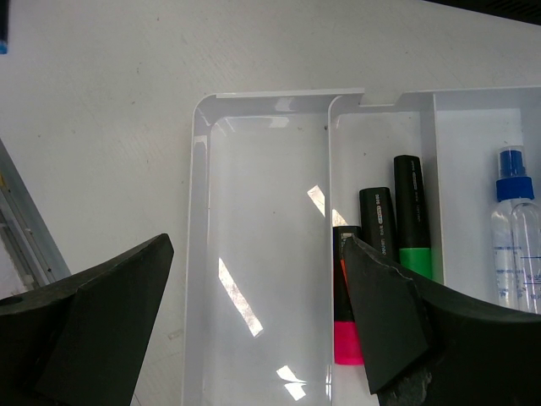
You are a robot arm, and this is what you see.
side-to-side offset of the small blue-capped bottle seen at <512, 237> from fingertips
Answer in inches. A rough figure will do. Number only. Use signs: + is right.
7

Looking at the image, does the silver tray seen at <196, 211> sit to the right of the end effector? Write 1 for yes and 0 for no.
0

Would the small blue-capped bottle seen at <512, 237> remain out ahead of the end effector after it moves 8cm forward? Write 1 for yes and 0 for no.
0

